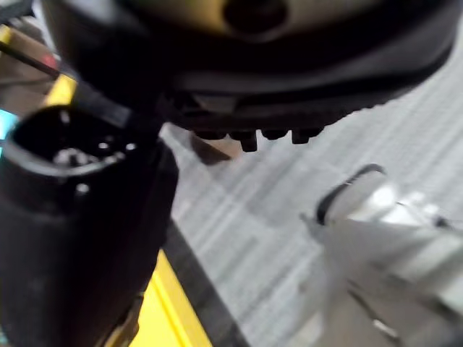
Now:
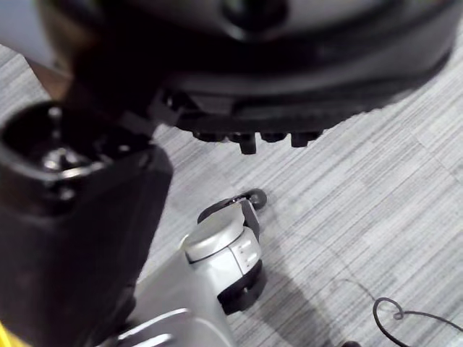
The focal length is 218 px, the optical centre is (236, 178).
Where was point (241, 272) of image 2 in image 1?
[429, 213]
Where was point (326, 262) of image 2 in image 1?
out of view
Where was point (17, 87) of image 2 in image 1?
hidden
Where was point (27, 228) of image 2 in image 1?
on the gripper
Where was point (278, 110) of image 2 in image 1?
on the gripper
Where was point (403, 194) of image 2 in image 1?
out of view
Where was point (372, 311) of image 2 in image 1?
out of view
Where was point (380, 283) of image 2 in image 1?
out of view
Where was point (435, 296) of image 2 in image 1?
out of view
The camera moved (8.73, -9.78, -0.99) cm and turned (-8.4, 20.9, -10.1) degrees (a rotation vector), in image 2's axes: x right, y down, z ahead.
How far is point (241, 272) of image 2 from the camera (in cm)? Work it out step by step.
Match in image 1: (429, 213)
Lens distortion: small
With the camera's turn undone = (429, 213) rotated by (8.4, -20.9, 10.1) degrees = (312, 197)
Disparity in y = 197 - 272 = -75 px
Pixels from centre = 197 - 178 = 19 px
Depth = (focal length * move down - pixels from centre * move ahead) / disparity = (218 * (-9.78) - 19 * (-0.99)) / (-75) = (-2132.04 - (-18.81)) / (-75) = -2113.23 / (-75) = 28.2 cm
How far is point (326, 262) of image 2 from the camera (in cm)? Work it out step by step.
Match in image 1: out of view, so can't triangulate
Depth by eye ~ 58.0 cm
